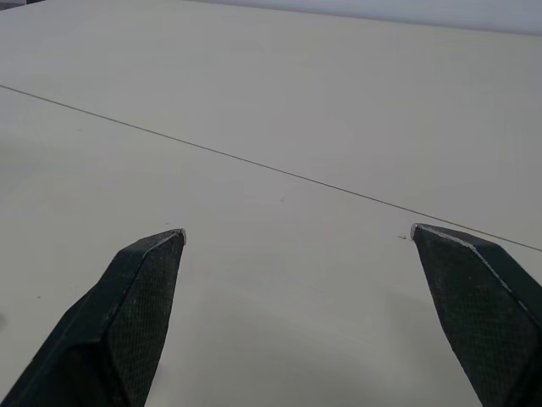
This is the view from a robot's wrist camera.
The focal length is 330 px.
Is it the case that the spot at 423,264 is closer to the camera than the spot at 110,393?
A) No B) Yes
A)
Give me the direct distance from the spot at 141,355 to the spot at 221,157.
A) 18.3 cm B) 11.3 cm
A)
I want to know how far the spot at 453,257 is from the camera.
A) 8.0 cm B) 16.6 cm C) 34.7 cm
A)
Please determine how far apart the spot at 110,393 and the spot at 423,264 are.
A) 4.0 cm B) 12.4 cm C) 8.5 cm D) 5.8 cm
C)
Can you tell how far the spot at 477,281 is from the camera?
A) 7.1 cm B) 3.5 cm C) 14.4 cm D) 29.2 cm
A)
If I'm looking through this camera, how far away is the spot at 141,355?
A) 62.4 cm B) 6.9 cm C) 30.0 cm D) 14.4 cm
B)
